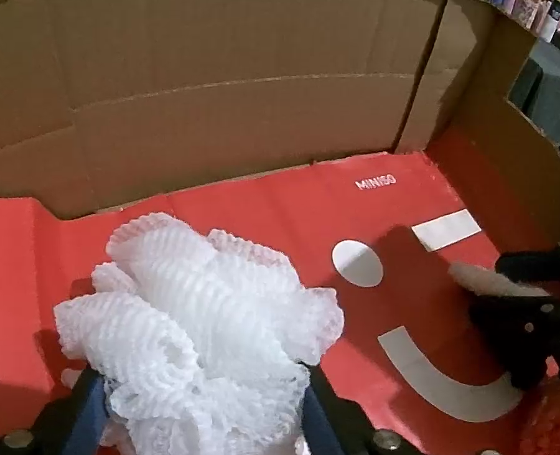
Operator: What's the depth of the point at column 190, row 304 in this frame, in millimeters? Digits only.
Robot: 110
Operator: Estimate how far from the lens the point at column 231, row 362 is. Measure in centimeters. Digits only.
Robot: 10.4
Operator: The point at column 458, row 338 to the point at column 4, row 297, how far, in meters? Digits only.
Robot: 0.231
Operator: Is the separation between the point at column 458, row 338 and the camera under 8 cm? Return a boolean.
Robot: false
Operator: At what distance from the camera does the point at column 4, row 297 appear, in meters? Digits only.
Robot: 0.127
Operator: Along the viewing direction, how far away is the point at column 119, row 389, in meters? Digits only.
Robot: 0.096
